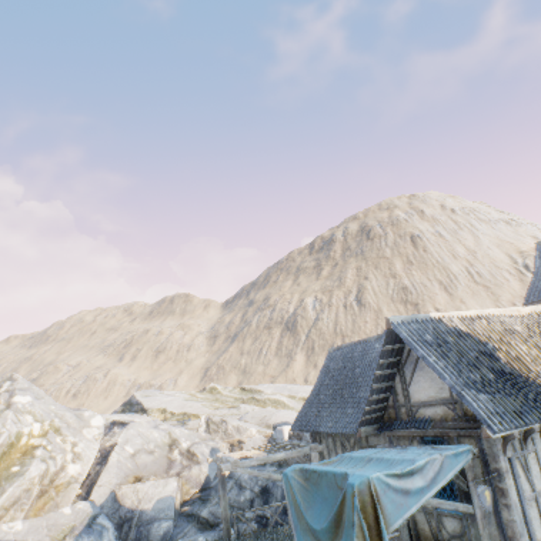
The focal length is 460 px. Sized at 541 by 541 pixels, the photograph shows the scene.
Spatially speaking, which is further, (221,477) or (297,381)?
(297,381)

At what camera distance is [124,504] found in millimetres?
19312

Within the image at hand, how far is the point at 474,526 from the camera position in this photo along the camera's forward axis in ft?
33.7

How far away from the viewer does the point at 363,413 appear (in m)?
13.7

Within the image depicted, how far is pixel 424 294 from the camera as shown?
7809 centimetres

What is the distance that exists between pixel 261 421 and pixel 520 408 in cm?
1991

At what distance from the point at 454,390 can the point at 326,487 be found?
370cm

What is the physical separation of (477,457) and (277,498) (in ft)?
36.2

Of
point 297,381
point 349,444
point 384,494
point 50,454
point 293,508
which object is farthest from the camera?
point 297,381

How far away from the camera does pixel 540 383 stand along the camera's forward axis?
11.9m

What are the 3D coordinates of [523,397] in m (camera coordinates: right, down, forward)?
(6.25, 3.11, 11.09)

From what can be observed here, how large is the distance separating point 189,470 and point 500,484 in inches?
595

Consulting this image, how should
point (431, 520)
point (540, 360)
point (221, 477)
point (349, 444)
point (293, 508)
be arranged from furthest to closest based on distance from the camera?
point (221, 477)
point (349, 444)
point (540, 360)
point (431, 520)
point (293, 508)

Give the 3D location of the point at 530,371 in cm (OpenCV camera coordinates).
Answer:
(719, 278, 1238)

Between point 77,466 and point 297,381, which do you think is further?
point 297,381

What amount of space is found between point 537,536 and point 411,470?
3364mm

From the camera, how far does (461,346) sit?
492 inches

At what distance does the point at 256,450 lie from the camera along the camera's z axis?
1832 cm

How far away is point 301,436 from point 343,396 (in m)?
6.87

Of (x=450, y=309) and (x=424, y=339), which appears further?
(x=450, y=309)

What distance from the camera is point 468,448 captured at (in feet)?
34.4

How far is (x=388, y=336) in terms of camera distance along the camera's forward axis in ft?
42.2

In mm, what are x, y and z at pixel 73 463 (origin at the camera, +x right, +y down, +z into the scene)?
(-7984, 7860, 19769)
